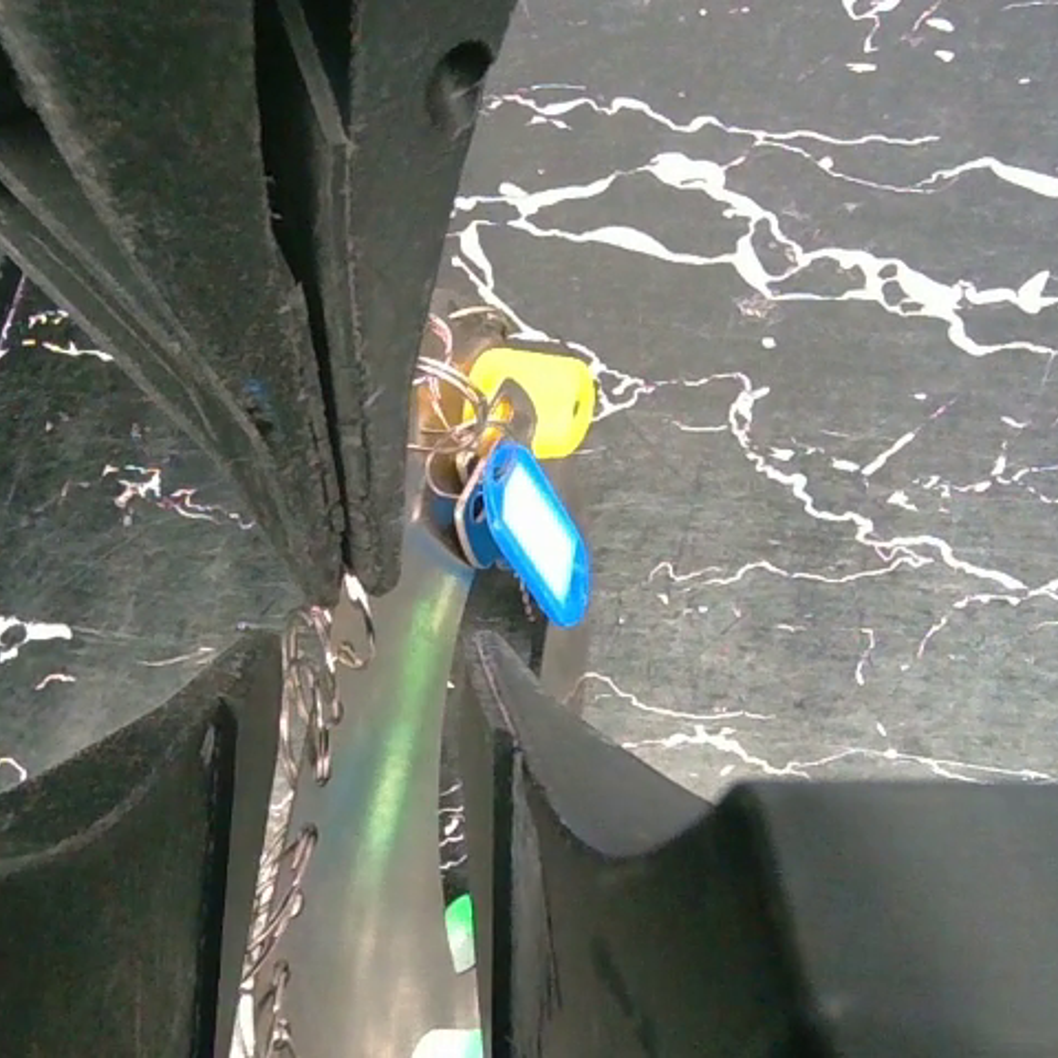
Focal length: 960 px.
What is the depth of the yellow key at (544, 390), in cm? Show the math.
Actual size ≈ 2.8 cm
Edges: (509, 349), (584, 437)
Size in the image = √((584 − 509)² + (437 − 349)²) = 116 px
Distance from the camera = focal length × actual size ÷ size in the image = 960 × 2.8 ÷ 116 = 23.2 cm
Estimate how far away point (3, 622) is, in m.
0.24
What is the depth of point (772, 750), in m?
0.21
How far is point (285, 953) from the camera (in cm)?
20.2
